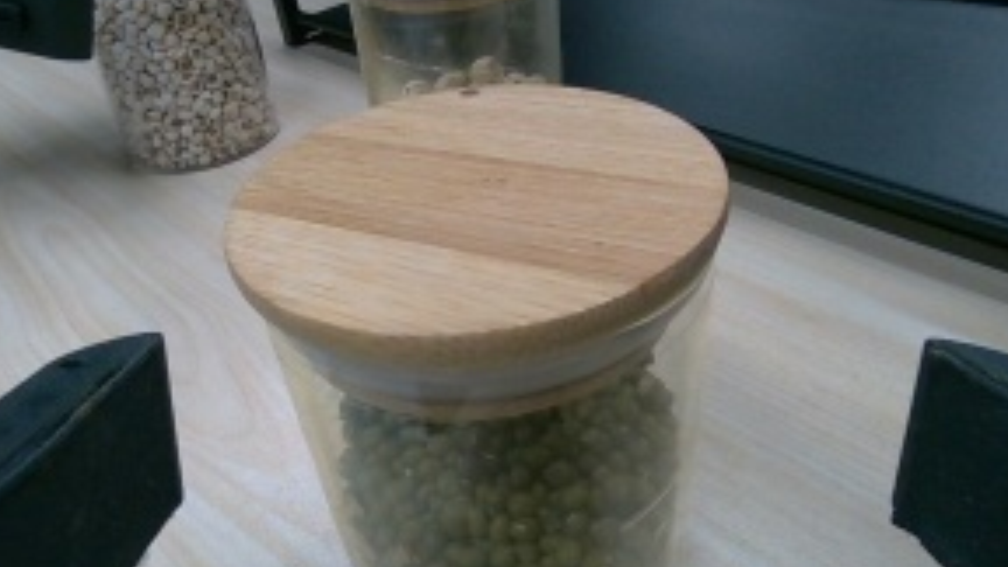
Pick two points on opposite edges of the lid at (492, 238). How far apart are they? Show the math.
Actual size ≈ 8.1 cm
Edges: (225, 238), (715, 238)
Size in pixels = 715 - 225 = 490 px
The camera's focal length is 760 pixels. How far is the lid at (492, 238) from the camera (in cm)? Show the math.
Depth = focal length × actual size / size in pixels = 760 × 8.1 / 490 = 12.6 cm
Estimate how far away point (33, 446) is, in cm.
6.5
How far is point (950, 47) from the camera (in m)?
0.342
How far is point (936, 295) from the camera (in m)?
0.244
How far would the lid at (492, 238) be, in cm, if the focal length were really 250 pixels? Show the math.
Depth = focal length × actual size / size in pixels = 250 × 8.1 / 490 = 4.1 cm
